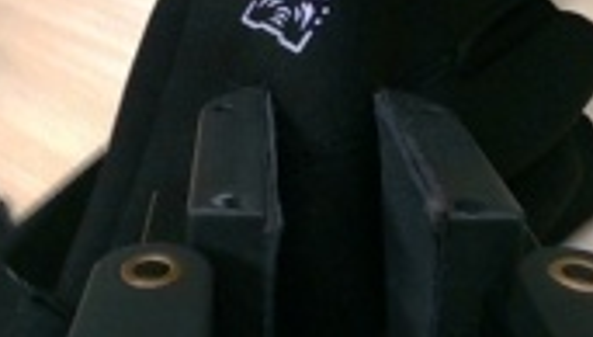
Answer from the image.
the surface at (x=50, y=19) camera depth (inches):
9.3
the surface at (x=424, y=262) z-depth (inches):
3.0
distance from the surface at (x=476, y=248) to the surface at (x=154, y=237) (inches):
1.4
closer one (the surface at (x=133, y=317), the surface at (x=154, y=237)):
surface at (x=133, y=317)
